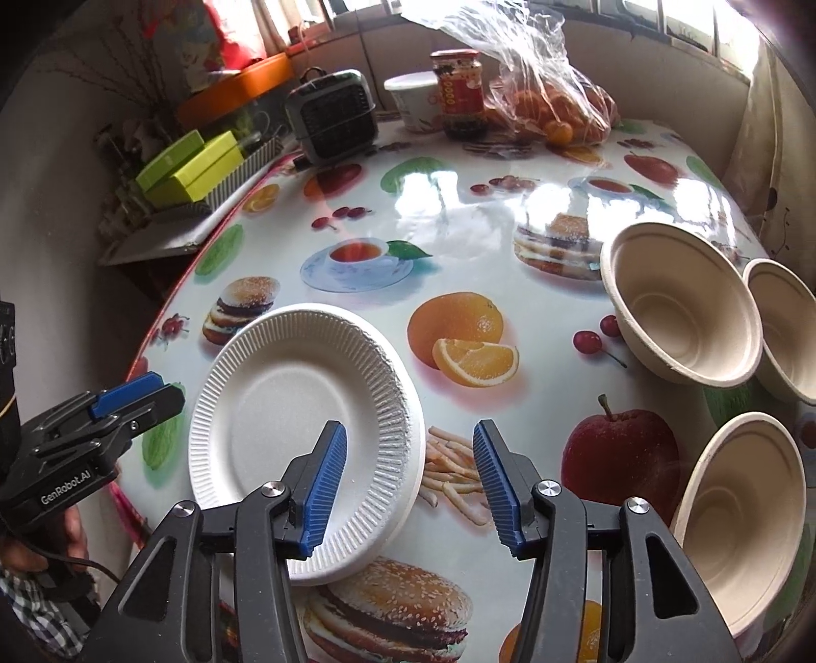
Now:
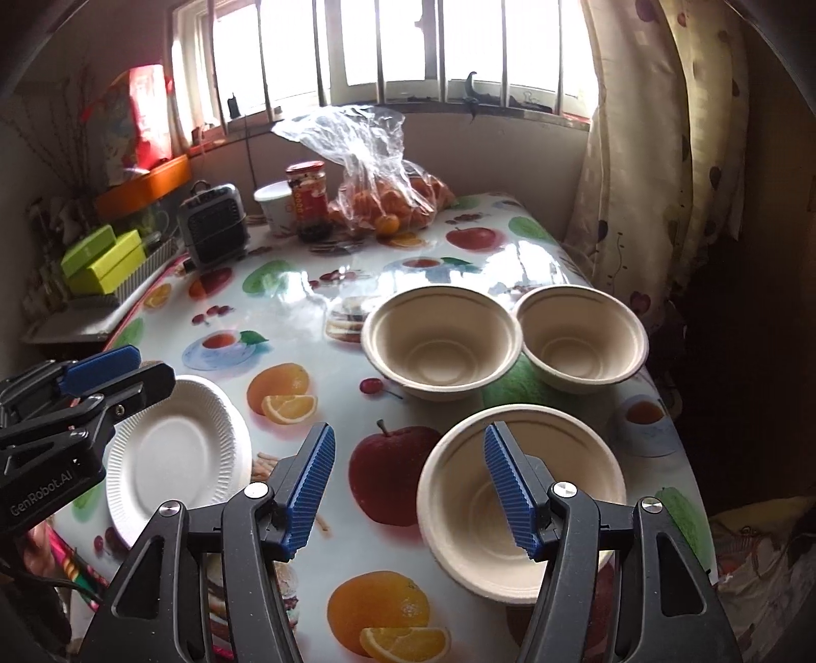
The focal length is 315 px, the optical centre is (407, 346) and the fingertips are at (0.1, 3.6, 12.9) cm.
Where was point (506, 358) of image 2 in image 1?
[748, 345]
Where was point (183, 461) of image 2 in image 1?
[306, 426]
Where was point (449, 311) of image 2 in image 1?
[677, 262]
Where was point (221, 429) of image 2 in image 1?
[375, 384]
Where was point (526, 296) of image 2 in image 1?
[749, 266]
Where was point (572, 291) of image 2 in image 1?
[782, 274]
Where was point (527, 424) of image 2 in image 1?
[762, 439]
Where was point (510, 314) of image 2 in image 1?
[745, 287]
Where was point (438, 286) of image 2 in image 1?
[670, 226]
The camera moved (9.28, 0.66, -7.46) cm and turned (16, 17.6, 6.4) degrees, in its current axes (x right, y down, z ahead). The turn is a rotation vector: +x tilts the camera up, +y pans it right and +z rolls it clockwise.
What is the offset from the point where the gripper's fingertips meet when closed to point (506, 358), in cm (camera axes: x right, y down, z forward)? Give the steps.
Match in image 1: (748, 345)
Lens distortion: too large to triangulate
Depth ≈ 23.4 cm
Right of the camera ≈ 7.6 cm
Down from the camera ≈ 0.9 cm
Offset = (right, down, depth) - fingertips = (7.6, 0.9, 23.4) - (0.1, 3.6, 12.9) = (7.5, -2.7, 10.5) cm
Between the fingers? no
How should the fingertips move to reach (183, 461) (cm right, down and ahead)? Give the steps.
Match in image 1: (306, 426)
Lens distortion: too large to triangulate
Depth ≈ 21.0 cm
Right of the camera ≈ -19.5 cm
Down from the camera ≈ 10.0 cm
Offset = (right, down, depth) - fingertips = (-19.5, 10.0, 21.0) - (0.1, 3.6, 12.9) = (-19.6, 6.4, 8.1) cm
Between the fingers? no
